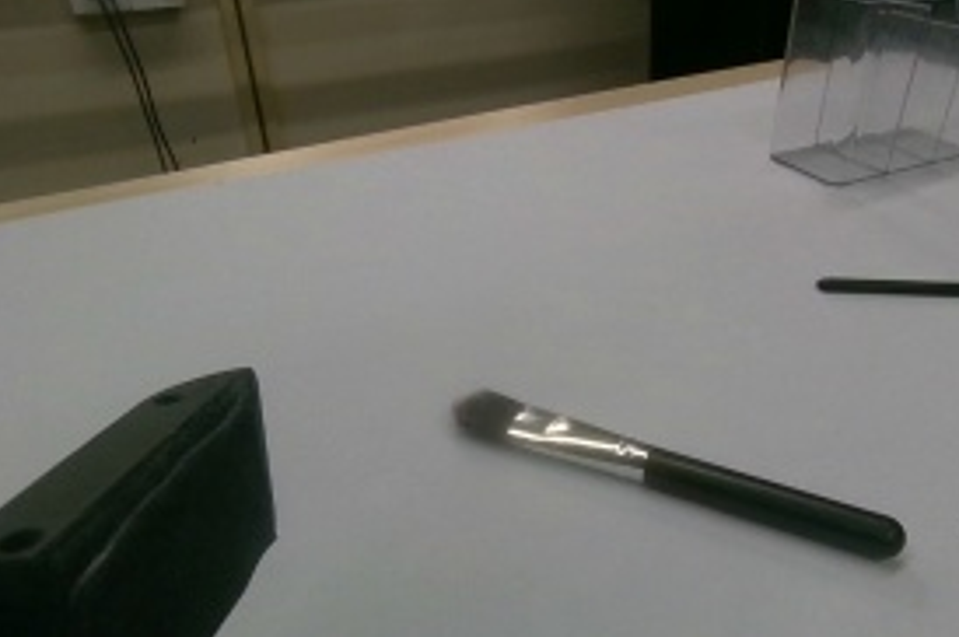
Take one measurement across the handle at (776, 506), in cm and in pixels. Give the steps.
True size ≈ 7.4 cm
Opposite edges: (644, 467), (899, 543)
Size in pixels = √((899 − 644)² + (543 − 467)²) = 266 px
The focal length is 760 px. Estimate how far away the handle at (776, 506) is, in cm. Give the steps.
Depth = focal length × true size / size in pixels = 760 × 7.4 / 266 = 21.1 cm
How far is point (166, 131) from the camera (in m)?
1.374
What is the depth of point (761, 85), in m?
0.606
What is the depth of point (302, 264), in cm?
35.7
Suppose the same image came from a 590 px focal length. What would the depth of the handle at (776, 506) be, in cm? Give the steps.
Depth = focal length × true size / size in pixels = 590 × 7.4 / 266 = 16.4 cm
